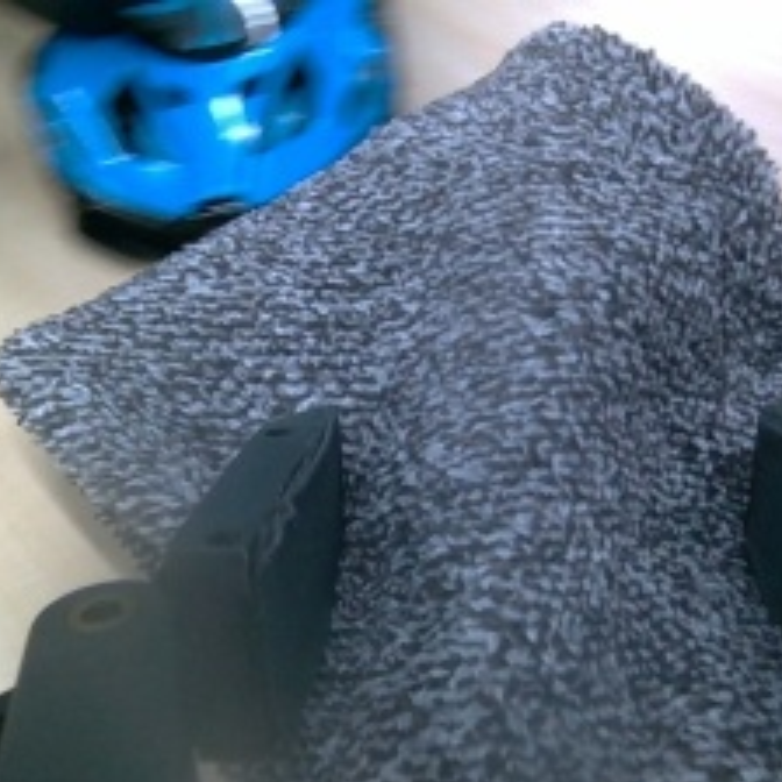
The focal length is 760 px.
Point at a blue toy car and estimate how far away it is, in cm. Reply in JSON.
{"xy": [190, 123], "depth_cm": 12.9}
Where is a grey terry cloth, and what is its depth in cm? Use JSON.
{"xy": [514, 288], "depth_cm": 9.9}
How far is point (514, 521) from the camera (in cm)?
8.5
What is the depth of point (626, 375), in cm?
9.6
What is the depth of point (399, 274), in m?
0.11
